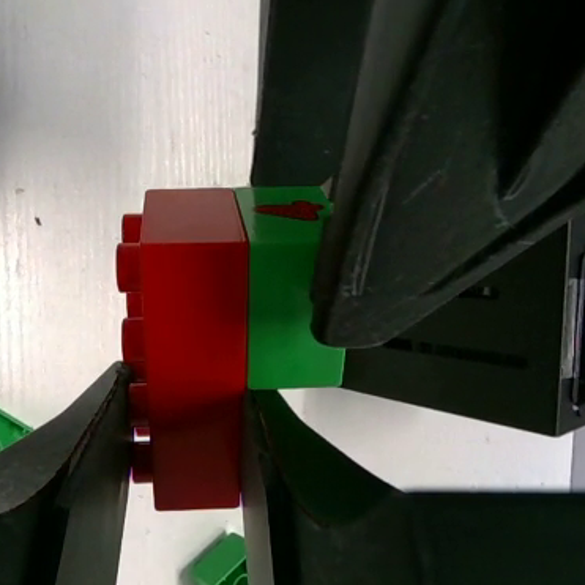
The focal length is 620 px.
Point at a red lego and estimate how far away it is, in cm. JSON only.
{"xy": [183, 272], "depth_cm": 10.9}
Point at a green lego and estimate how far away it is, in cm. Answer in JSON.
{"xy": [284, 216], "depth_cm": 11.8}
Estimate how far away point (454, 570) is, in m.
0.03
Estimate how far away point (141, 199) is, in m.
0.28
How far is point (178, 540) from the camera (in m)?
0.31
